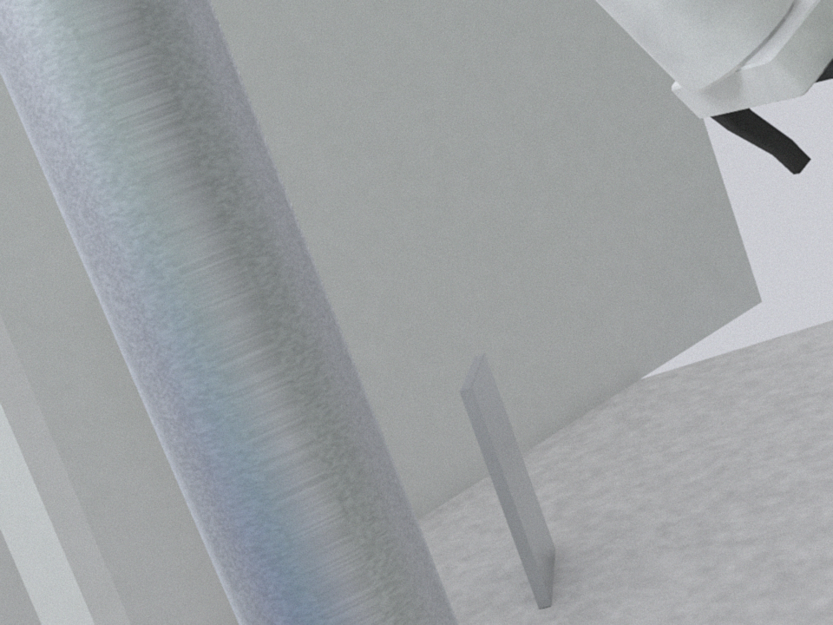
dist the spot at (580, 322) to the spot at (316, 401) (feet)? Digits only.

14.0

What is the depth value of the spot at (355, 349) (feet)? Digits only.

12.3

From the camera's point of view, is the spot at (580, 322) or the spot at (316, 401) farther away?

spot at (580, 322)

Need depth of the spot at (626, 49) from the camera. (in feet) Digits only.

15.6

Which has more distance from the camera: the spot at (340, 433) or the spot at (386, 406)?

spot at (386, 406)

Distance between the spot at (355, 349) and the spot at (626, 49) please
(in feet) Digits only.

6.4

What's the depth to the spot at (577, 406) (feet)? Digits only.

14.3

